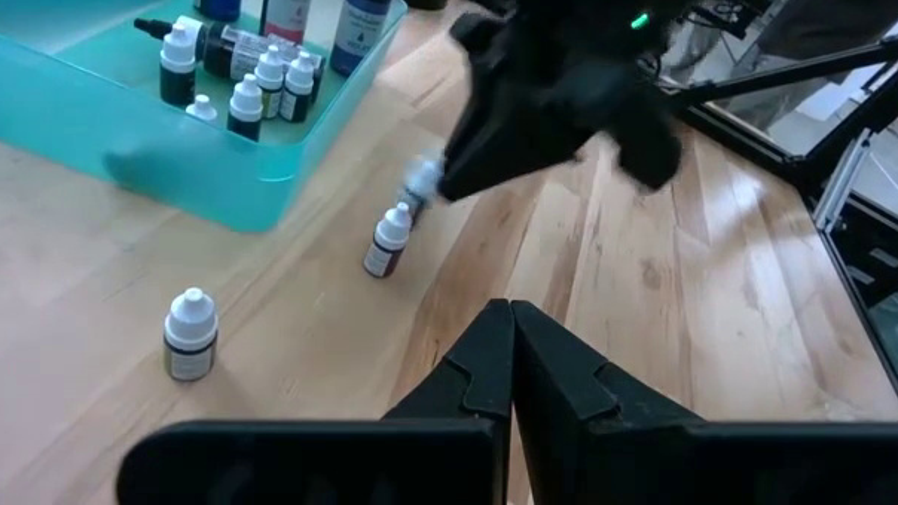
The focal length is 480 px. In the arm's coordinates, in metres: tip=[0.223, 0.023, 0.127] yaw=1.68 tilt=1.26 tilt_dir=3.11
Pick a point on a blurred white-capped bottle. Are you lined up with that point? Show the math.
Blurred white-capped bottle: at (424, 178)
Spot straight below the gripper: below the image
Error right in the image ≈ -0.012 m
Error up in the image ≈ 0.159 m
Image right, in the arm's axes = (cos(yaw), sin(yaw)) = (cos(1.68), sin(1.68)) = (-0.109, 0.994)
Image up, in the arm's axes = (-sin(yaw), cos(yaw)) = (-0.994, -0.109)
Move = error right × image right + error up × image up = -0.012 × (-0.109, 0.994) + 0.159 × (-0.994, -0.109) = (-0.157, -0.029) m
Goal = tip + move = (0.223, 0.023) + (-0.157, -0.029) = (0.066, -0.006) m
Distance to move = √((-0.157)² + (-0.029)²) = 0.160 m
Lined up (within 0.02 m)? 0.160 ≥ 0.02, so no
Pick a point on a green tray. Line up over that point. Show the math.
Green tray: at (82, 104)
Spot straight below the gripper: below the image
Error right in the image ≈ -0.176 m
Error up in the image ≈ 0.141 m
Image right, in the arm's axes = (cos(yaw), sin(yaw)) = (cos(1.68), sin(1.68)) = (-0.109, 0.994)
Image up, in the arm's axes = (-sin(yaw), cos(yaw)) = (-0.994, -0.109)
Move = error right × image right + error up × image up = -0.176 × (-0.109, 0.994) + 0.141 × (-0.994, -0.109) = (-0.121, -0.190) m
Goal = tip + move = (0.223, 0.023) + (-0.121, -0.190) = (0.102, -0.167) m
Distance to move = √((-0.121)² + (-0.190)²) = 0.225 m
Lined up already (within 0.02 m)? 0.225 ≥ 0.02, so no
